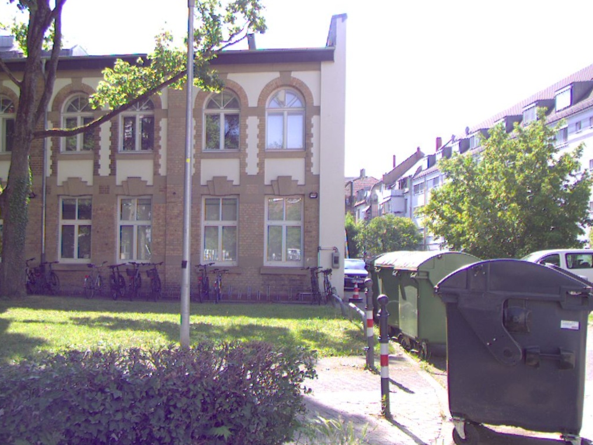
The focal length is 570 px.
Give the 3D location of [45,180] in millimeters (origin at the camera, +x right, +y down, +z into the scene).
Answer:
(-8562, -1428, 18630)

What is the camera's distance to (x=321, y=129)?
18881mm

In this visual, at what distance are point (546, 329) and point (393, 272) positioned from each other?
472cm

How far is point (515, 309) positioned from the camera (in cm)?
447

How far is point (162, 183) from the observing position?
1878 cm

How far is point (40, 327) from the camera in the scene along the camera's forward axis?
8.24m

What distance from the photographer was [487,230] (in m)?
30.7

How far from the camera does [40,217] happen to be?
1843 centimetres

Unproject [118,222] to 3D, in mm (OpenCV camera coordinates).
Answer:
(-6216, -3, 19406)

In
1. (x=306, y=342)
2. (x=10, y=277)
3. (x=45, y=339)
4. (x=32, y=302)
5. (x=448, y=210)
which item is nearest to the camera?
(x=45, y=339)

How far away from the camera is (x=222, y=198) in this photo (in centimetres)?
1950

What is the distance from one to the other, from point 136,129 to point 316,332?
1255cm

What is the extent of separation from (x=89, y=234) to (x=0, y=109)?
5.41 m

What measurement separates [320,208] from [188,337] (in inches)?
443

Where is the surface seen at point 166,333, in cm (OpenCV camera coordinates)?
(-187, 154, 806)

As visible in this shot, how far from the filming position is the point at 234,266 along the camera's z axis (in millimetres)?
18629

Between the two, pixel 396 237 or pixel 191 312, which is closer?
pixel 191 312

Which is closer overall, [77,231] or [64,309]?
[64,309]

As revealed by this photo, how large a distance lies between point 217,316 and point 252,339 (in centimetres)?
241

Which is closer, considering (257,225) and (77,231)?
(257,225)

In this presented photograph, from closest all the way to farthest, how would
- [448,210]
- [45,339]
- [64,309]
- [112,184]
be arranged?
[45,339], [64,309], [112,184], [448,210]

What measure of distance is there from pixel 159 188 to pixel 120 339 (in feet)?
38.4

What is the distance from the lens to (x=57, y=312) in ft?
33.3
